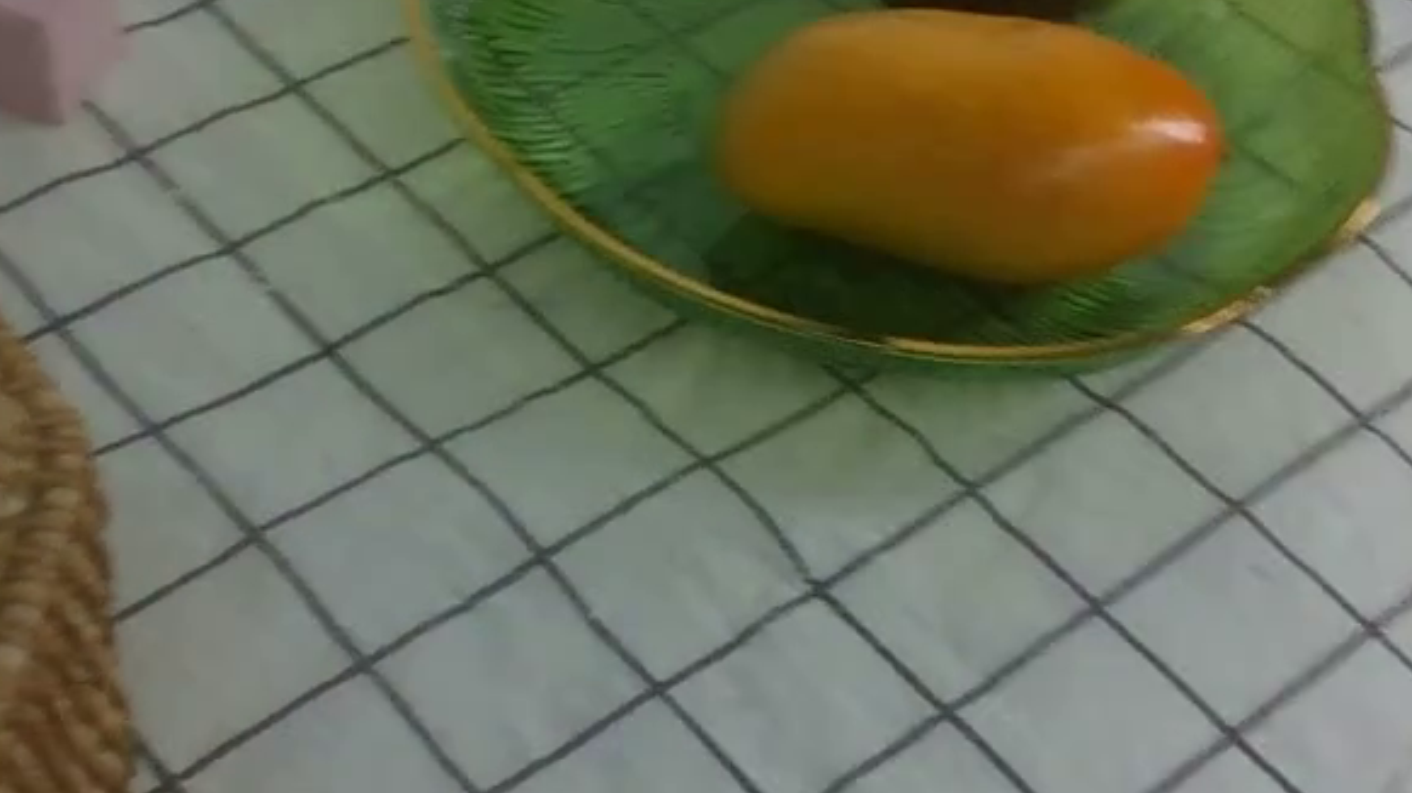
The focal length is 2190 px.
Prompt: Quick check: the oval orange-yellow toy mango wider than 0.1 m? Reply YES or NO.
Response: NO

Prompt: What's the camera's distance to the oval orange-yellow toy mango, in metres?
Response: about 0.500 m

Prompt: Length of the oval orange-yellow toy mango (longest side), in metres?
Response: about 0.114 m

